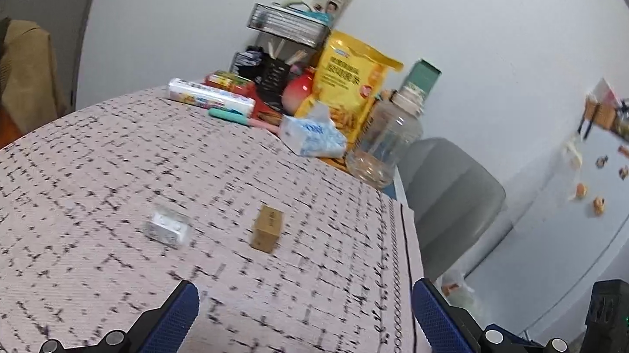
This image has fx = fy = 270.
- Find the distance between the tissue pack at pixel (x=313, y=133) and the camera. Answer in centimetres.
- 52.6 centimetres
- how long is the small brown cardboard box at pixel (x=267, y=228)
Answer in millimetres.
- 53 millimetres
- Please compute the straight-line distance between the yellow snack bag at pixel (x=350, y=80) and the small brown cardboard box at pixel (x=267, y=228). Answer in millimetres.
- 527 millimetres
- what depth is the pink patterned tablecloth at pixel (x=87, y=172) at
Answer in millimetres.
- 263 millimetres
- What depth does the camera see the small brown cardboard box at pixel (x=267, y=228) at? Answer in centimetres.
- 29.3 centimetres
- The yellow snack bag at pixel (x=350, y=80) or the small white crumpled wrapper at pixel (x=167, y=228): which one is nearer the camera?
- The small white crumpled wrapper
